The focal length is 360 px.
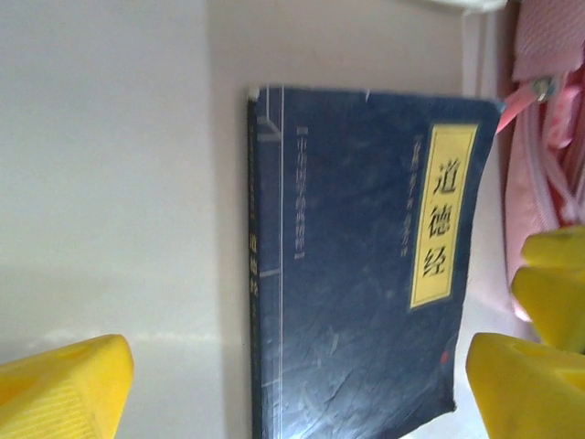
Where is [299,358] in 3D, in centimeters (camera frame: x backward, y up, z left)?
(-15.2, -6.0, -0.3)

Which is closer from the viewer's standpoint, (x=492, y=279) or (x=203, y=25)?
(x=203, y=25)

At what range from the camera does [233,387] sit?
14.6 cm

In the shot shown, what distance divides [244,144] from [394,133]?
2.55 inches

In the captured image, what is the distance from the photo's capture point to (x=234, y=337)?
141 millimetres

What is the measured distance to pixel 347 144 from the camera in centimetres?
13.8

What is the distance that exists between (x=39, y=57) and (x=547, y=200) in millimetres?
253

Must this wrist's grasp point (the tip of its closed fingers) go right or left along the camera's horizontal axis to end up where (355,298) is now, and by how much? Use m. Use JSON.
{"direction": "right", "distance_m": 0.026}

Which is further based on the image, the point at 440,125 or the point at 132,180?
the point at 440,125

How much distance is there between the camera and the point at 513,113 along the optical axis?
0.627 ft

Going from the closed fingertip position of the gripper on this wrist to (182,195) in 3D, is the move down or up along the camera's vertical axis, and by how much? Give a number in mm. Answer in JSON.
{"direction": "up", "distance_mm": 42}

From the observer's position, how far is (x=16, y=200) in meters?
0.091

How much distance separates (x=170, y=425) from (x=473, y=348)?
110 mm

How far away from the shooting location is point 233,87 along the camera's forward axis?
0.117 meters

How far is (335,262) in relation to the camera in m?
0.150

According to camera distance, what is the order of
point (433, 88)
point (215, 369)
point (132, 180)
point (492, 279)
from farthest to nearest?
point (492, 279)
point (433, 88)
point (215, 369)
point (132, 180)

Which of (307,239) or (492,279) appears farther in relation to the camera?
(492,279)

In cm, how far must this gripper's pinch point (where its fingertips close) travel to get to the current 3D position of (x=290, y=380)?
6.9

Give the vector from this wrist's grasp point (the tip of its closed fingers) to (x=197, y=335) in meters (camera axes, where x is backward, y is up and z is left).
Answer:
(-0.037, -0.008, 0.037)

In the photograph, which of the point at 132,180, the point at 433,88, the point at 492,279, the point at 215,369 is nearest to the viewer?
the point at 132,180

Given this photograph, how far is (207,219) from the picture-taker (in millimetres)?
122

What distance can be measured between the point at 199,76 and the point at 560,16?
6.93 inches

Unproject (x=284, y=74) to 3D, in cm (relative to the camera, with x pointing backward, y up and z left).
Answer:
(-12.6, 5.0, 0.3)

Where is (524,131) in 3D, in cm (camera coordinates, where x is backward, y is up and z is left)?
(-20.3, 4.9, -13.2)

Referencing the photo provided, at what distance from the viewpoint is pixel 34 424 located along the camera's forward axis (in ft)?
0.203

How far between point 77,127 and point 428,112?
0.437 ft
